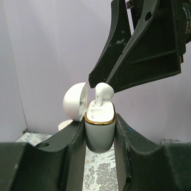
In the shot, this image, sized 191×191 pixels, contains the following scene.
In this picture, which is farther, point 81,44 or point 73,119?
point 81,44

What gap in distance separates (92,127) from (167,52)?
114mm

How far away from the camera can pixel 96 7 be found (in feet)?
2.06

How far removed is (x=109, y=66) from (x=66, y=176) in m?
0.16

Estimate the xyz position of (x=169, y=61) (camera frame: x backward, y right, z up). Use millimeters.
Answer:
(-162, 78, 36)

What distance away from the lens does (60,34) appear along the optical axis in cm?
69.7

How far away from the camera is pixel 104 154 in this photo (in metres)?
0.68

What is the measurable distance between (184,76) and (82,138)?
0.66 m

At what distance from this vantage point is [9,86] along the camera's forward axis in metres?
0.78

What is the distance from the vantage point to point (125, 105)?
0.74m

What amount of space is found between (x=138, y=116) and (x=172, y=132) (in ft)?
0.59

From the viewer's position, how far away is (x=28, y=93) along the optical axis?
842 millimetres

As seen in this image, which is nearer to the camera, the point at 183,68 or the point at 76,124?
the point at 76,124

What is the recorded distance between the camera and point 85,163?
0.63 meters

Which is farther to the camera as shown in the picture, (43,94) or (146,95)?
(43,94)

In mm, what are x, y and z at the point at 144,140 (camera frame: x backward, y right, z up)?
(-80, 26, -23)

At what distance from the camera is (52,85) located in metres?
0.79
